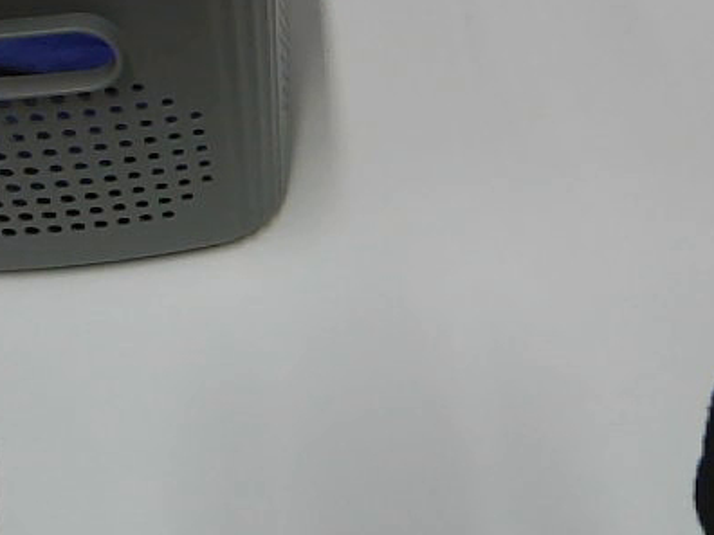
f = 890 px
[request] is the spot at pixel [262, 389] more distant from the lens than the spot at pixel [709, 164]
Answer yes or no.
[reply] no
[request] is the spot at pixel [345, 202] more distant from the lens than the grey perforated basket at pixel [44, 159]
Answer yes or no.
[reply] yes
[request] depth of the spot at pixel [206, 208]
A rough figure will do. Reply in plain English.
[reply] Seen from the camera, the spot at pixel [206, 208] lies at a depth of 418 mm.
